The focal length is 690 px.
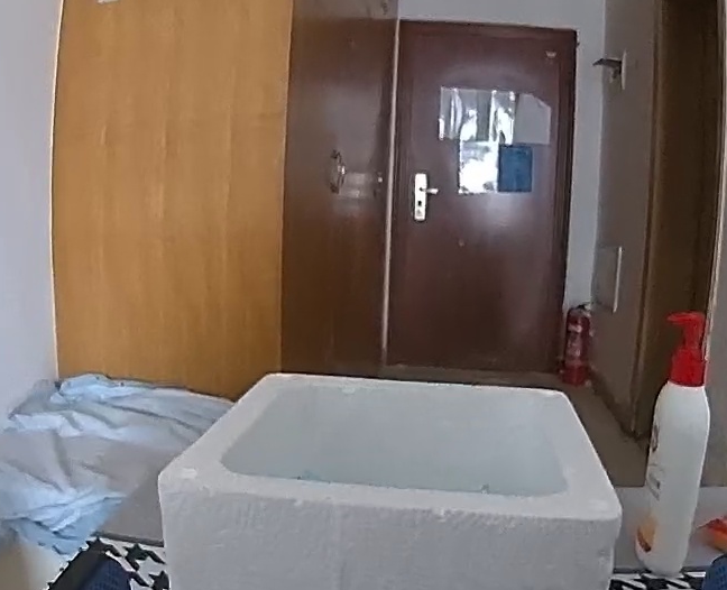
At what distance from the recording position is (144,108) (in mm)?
1496

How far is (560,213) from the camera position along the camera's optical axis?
3.866m

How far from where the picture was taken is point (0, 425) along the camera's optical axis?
4.450 feet

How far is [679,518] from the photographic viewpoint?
449 millimetres

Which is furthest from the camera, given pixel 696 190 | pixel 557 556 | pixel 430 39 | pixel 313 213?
pixel 430 39

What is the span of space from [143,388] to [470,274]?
2.707m

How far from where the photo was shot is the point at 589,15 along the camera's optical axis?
3.687 meters

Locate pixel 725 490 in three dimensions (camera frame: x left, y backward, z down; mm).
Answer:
(-360, -602, 191)

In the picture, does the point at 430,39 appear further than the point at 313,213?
Yes

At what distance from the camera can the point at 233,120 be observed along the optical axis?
1477mm

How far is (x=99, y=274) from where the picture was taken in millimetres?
1567

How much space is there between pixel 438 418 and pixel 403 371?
3544 millimetres

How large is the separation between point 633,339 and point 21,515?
8.570 ft

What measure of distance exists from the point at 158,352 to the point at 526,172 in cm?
281.1

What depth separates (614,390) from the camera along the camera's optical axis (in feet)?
10.620

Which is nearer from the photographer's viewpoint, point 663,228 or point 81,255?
point 81,255

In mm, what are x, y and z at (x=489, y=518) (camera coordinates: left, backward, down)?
(-44, -231, 79)

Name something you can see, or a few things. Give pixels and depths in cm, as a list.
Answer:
- white foam box (388, 584): 23.9 cm
